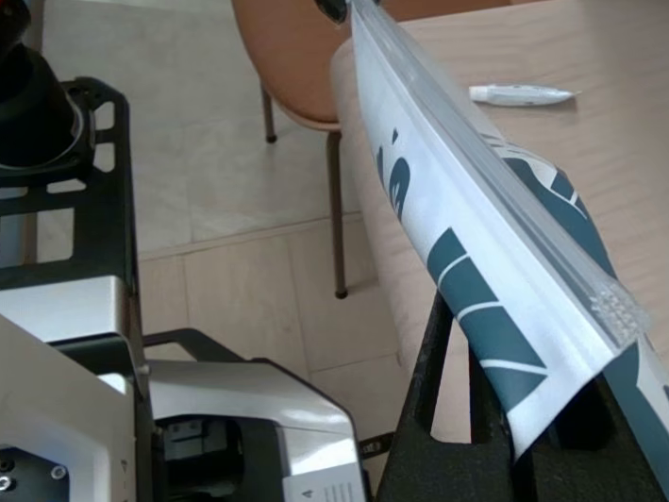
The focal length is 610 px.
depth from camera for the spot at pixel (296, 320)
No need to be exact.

Around 1.2 meters.

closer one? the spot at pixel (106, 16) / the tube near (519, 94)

The tube near (519, 94).

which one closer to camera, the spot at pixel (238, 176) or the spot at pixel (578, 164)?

The spot at pixel (578, 164).

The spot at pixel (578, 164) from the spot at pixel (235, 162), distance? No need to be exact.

Around 1.1 meters.

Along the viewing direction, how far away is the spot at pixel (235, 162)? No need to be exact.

Around 1.4 meters.

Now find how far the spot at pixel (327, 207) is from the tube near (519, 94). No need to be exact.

Around 0.9 meters.

